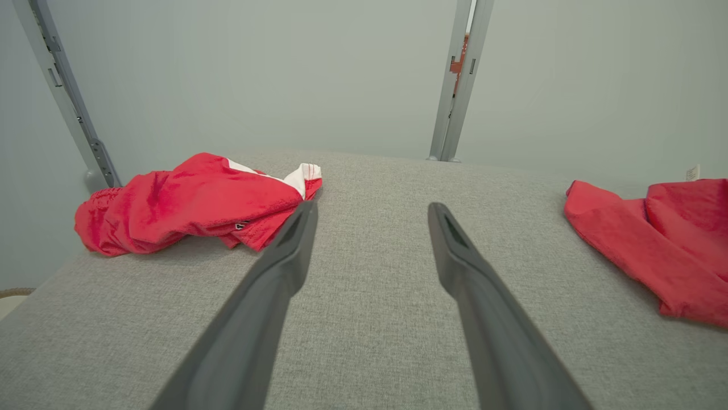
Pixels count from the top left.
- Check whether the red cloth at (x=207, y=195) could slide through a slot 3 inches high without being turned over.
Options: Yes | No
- Yes
